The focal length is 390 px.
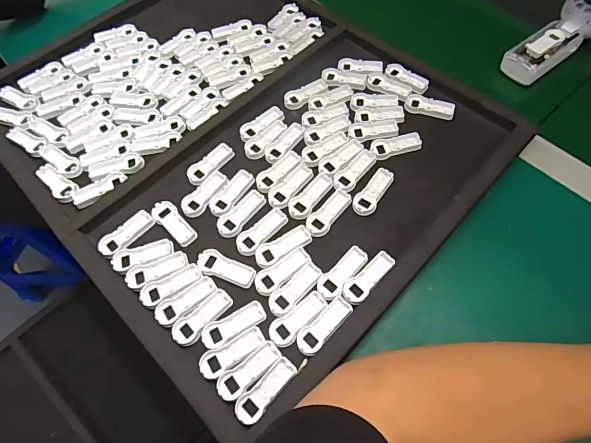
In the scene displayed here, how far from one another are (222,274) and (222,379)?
90 millimetres

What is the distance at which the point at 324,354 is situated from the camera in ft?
1.08

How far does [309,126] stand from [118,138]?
0.22 m

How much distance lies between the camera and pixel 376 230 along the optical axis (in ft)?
1.25

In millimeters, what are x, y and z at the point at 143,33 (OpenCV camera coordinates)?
(-205, -255, 537)

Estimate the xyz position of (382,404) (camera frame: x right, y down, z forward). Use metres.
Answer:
(0.054, 0.113, 0.248)

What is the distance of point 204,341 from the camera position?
13.78 inches

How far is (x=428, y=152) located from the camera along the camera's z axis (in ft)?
1.36

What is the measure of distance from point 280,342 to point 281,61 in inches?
13.48

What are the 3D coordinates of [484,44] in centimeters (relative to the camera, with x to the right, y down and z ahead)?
(37.0, -34.7, 72.8)

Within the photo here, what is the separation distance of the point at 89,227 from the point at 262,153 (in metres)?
0.19

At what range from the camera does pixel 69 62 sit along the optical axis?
0.52 metres

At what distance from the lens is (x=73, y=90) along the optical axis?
50.3cm

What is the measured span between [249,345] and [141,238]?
0.16m

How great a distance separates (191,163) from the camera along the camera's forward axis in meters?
0.44

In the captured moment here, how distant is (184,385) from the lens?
329mm

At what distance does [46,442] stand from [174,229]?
1.888 feet

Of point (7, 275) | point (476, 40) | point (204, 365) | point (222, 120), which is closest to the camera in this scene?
point (204, 365)

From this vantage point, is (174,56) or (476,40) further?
(476,40)

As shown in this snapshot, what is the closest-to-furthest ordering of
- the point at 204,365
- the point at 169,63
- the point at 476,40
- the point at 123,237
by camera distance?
the point at 204,365 → the point at 123,237 → the point at 169,63 → the point at 476,40

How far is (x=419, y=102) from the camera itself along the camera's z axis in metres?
0.44

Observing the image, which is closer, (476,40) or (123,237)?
(123,237)
